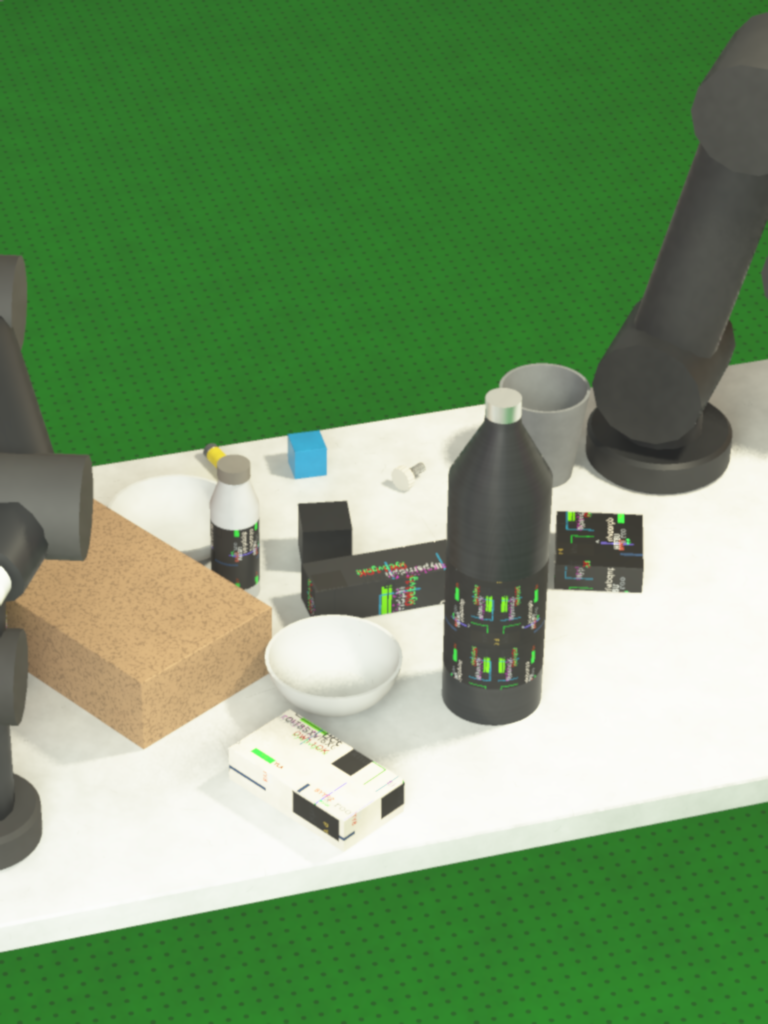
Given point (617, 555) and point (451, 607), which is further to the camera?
point (617, 555)

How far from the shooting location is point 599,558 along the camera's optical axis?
2.914 m

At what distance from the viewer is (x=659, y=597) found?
114.72 inches

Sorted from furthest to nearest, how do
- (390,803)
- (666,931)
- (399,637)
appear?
(666,931)
(399,637)
(390,803)

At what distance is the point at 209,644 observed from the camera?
273.0cm

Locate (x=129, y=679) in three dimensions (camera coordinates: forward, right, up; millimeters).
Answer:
(2693, -216, -142)

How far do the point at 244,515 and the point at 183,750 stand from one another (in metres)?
0.238

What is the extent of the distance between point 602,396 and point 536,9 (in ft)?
7.971

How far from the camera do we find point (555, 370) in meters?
3.057

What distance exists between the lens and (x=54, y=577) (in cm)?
280.4

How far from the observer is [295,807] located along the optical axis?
264.1 cm

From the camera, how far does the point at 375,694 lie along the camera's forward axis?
2.729 m

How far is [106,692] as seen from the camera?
2729 millimetres

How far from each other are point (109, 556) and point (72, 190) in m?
2.061

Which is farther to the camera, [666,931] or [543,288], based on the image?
[543,288]

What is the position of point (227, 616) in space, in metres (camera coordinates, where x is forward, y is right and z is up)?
(2.761, -0.136, -0.091)

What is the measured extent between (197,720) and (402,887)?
0.835 metres
